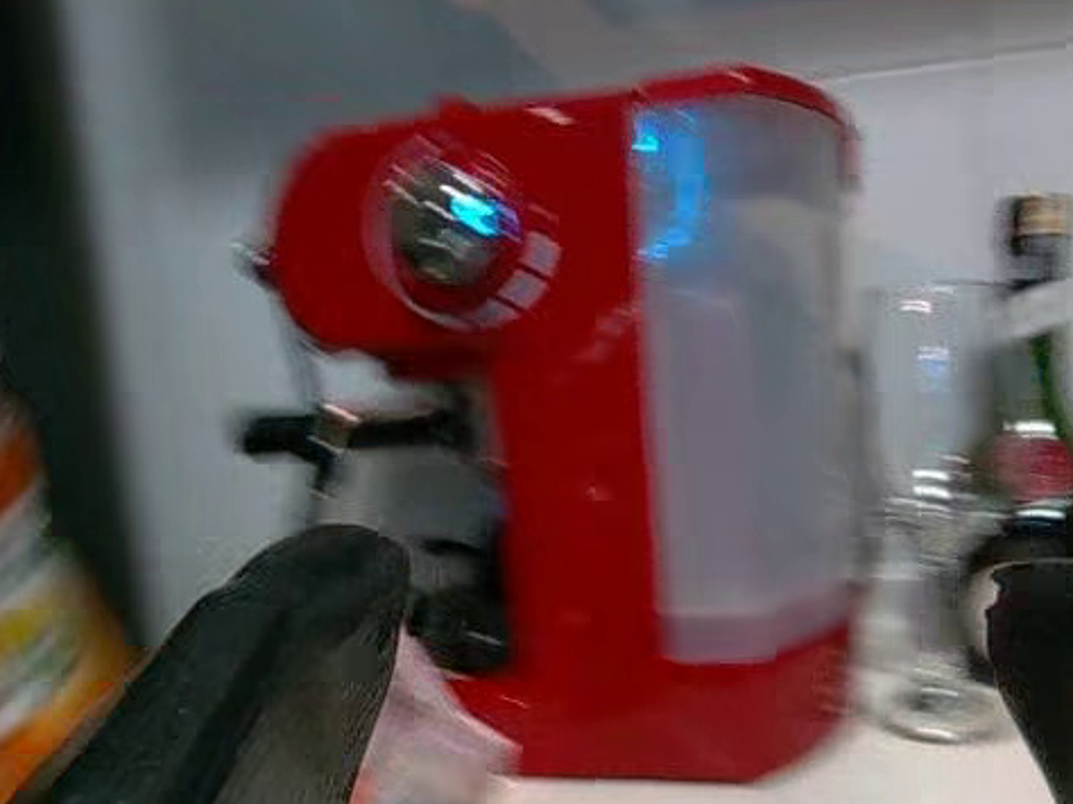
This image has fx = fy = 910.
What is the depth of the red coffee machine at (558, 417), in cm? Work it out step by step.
Physical size ≈ 27.6 cm
Edges: (557, 99), (561, 776)
Size in the image = √((561 − 557)² + (776 − 99)²) = 677 px
Distance from the camera = focal length × physical size ÷ size in the image = 910 × 27.6 ÷ 677 = 37.1 cm
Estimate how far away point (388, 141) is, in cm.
36.1
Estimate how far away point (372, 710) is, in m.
0.096
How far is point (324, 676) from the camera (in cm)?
7.7
